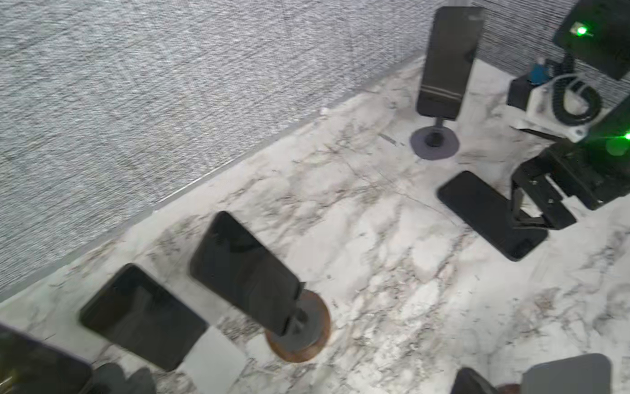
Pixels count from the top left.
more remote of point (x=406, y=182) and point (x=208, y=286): Point (x=406, y=182).
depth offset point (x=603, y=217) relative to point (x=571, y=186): 0.149 m.
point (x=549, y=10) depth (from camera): 0.607 m.
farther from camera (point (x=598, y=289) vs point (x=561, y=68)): Point (x=598, y=289).
